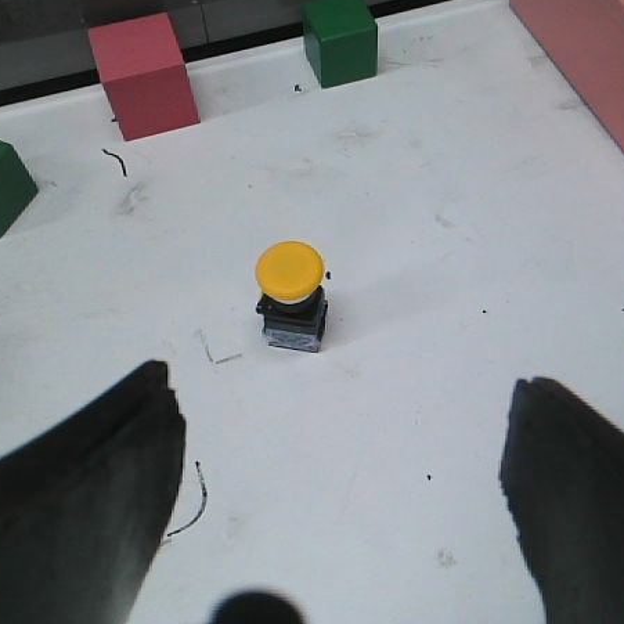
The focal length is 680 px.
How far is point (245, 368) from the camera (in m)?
0.414
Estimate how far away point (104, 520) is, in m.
0.087
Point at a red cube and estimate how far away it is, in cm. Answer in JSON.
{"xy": [139, 57], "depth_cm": 48.1}
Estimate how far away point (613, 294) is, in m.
0.446
